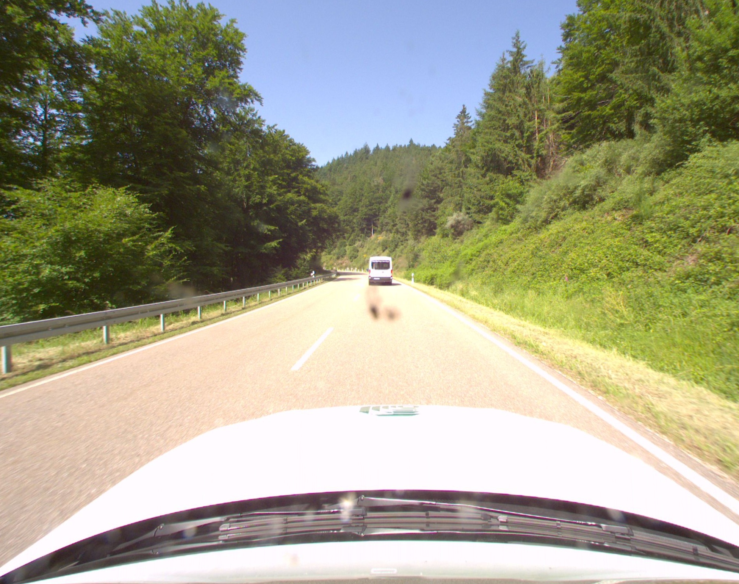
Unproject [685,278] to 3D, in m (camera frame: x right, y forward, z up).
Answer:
(7.18, 8.04, 0.31)

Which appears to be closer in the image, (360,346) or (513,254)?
(360,346)

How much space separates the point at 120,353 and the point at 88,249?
31.1 feet

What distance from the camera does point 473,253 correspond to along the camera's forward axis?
2919 centimetres

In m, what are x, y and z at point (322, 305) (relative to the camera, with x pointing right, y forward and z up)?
(-1.97, 15.82, -0.52)

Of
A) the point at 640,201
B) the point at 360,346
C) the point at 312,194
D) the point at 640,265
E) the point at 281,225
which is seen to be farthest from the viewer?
the point at 312,194

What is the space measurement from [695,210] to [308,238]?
56.8 metres

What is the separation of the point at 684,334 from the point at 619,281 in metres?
4.18

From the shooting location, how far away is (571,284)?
12.1 m

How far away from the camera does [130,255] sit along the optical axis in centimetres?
1642

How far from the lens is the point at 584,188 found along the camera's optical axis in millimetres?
18522

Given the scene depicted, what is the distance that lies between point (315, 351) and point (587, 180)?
17940 millimetres

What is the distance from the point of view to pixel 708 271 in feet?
24.9

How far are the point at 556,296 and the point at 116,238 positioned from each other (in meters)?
17.1

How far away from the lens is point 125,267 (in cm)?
1567

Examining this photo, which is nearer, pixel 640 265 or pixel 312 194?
pixel 640 265

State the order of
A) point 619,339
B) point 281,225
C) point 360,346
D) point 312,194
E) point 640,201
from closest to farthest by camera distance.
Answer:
point 360,346
point 619,339
point 640,201
point 281,225
point 312,194

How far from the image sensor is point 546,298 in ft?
41.7

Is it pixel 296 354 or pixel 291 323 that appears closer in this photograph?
pixel 296 354

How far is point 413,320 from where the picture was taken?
35.0 ft

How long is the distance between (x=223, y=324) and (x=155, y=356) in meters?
3.97

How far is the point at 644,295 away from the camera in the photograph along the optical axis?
7.92m

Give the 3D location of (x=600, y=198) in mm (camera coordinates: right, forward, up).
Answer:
(11851, 18076, 4736)
